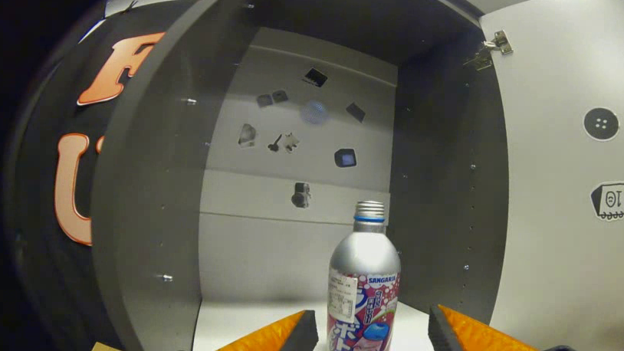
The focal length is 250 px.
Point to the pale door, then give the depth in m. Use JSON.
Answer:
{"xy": [570, 175], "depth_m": 0.148}

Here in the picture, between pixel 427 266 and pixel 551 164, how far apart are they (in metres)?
0.264

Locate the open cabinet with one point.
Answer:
(149,213)

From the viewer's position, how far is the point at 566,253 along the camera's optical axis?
133mm

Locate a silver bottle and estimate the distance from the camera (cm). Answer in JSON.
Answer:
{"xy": [363, 290], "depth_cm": 17.4}

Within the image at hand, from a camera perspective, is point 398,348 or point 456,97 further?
point 456,97

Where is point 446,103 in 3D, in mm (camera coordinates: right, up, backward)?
(229, 153, -372)

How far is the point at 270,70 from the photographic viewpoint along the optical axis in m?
0.456

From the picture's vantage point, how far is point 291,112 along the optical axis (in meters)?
0.460

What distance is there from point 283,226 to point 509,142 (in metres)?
0.381

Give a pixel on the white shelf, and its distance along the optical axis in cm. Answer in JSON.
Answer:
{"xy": [241, 320], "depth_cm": 29.3}

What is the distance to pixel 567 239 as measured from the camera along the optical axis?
0.448 feet

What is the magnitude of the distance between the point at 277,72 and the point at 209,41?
28.2 centimetres

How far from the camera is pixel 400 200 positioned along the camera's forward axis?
445mm

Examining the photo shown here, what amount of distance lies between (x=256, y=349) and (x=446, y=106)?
0.451m

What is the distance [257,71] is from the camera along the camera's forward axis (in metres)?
0.447

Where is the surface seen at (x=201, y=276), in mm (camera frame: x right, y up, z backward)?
(-199, -184, -360)

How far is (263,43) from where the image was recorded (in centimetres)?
45.6

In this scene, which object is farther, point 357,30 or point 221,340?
point 357,30

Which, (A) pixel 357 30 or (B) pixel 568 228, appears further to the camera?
(A) pixel 357 30
